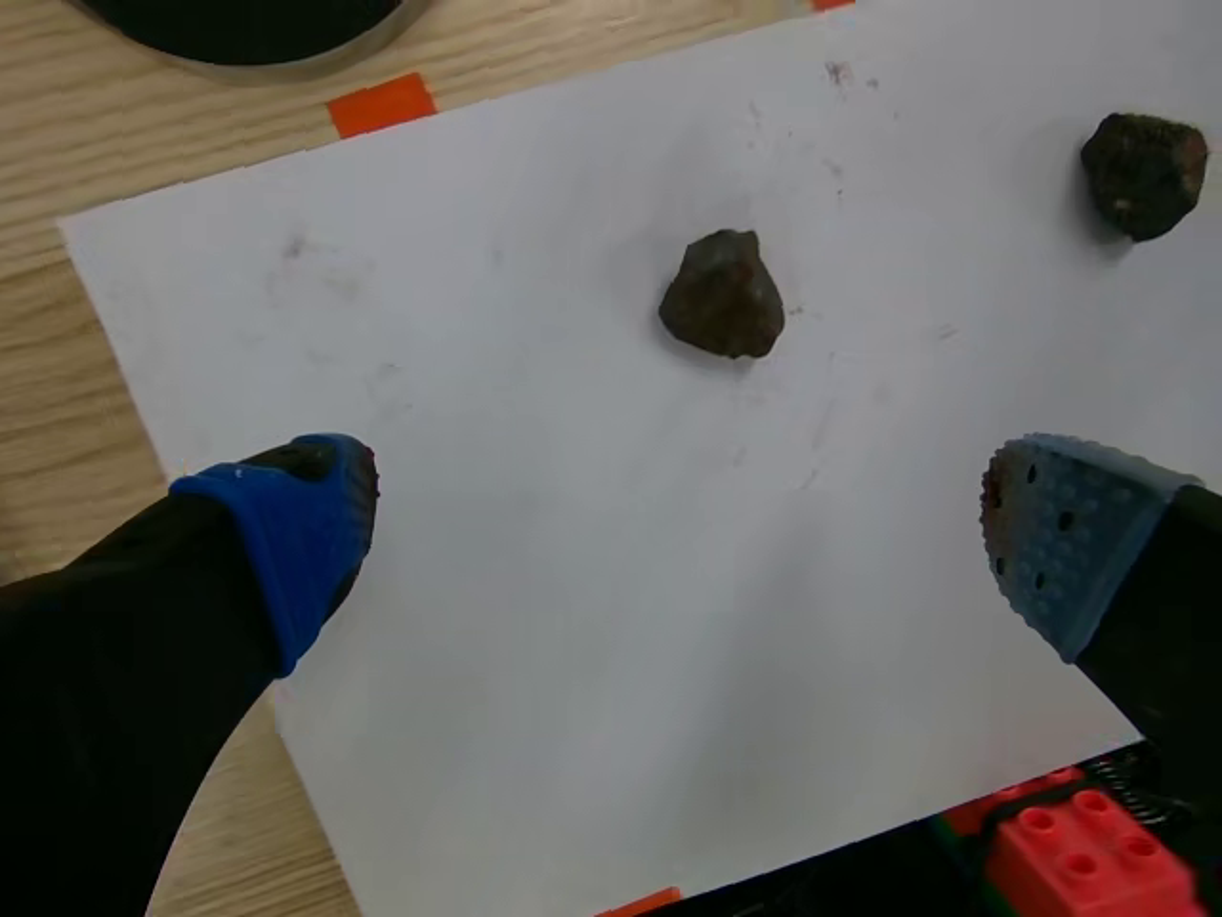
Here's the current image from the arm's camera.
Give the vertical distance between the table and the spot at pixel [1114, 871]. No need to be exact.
2 cm
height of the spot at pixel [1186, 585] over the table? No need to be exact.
11 cm
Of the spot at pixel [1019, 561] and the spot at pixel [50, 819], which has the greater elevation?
the spot at pixel [50, 819]
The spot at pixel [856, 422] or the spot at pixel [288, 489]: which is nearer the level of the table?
the spot at pixel [856, 422]
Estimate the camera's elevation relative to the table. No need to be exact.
17 cm
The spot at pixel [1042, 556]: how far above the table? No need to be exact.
9 cm
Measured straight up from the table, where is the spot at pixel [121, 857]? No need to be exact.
11 cm
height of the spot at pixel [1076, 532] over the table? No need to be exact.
9 cm
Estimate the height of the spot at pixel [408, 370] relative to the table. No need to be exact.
0 cm
